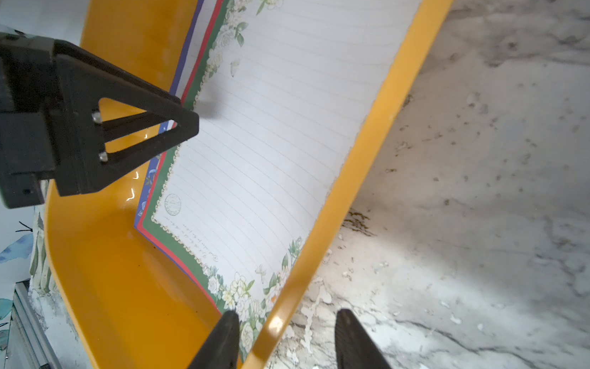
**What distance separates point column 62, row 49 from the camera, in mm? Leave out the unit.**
109

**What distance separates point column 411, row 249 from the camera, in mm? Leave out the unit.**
138

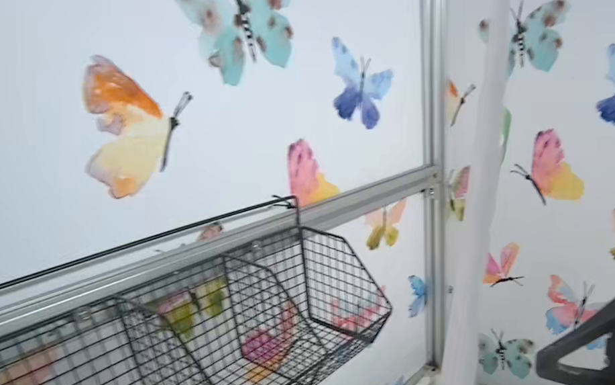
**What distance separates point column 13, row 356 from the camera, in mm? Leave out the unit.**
421

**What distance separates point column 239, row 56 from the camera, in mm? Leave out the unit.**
567

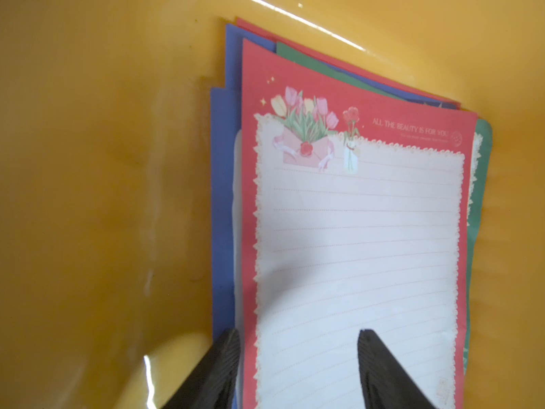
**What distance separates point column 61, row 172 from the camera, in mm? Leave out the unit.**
85

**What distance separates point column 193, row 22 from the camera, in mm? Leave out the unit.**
99

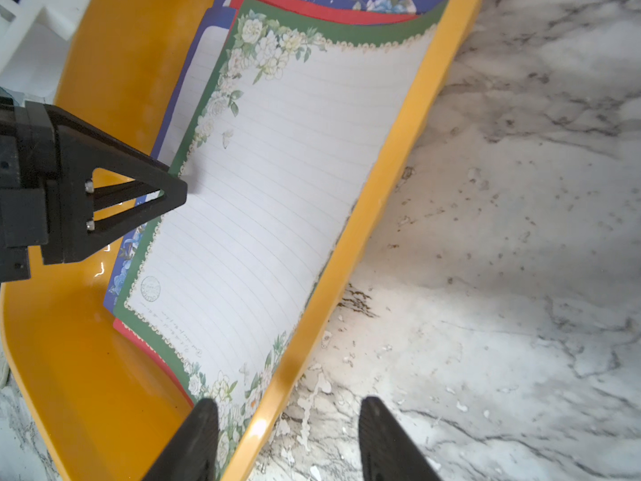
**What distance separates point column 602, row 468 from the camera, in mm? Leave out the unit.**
136

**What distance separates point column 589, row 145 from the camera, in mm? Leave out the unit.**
148

